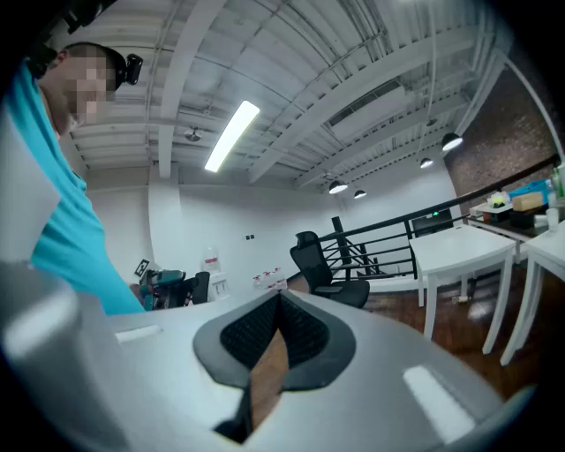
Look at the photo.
What is the distance between pixel (285, 303) and pixel (264, 316), measured point to point, in millimeters? Use a full sentence. Answer: The Euclidean distance from pixel (285, 303) to pixel (264, 316) measures 18 millimetres.
Can you tell how far pixel (285, 303) is from the camera, in millimeters? Use a full sentence. Answer: Relative to the camera, pixel (285, 303) sits at a depth of 89 millimetres.
For this image, determine the depth of pixel (257, 321). In millimeters, please. Use a full sentence. Answer: Pixel (257, 321) lies at roughly 75 millimetres from the camera.
What's the distance from my viewpoint to pixel (264, 316), in millimeters? Use a full sentence. Answer: From the viewpoint of this photo, pixel (264, 316) is 82 millimetres away.
What's the z-distance of pixel (241, 329) from the camera, in millimeters? Use a full sentence. Answer: In camera coordinates, pixel (241, 329) has a depth of 63 millimetres.
Is pixel (316, 327) further away from the camera than pixel (274, 306)? True or false? Answer: False.
In this picture, how far from the camera is pixel (254, 320), in millimeters? Use a full sentence. Answer: From the viewpoint of this photo, pixel (254, 320) is 73 millimetres away.
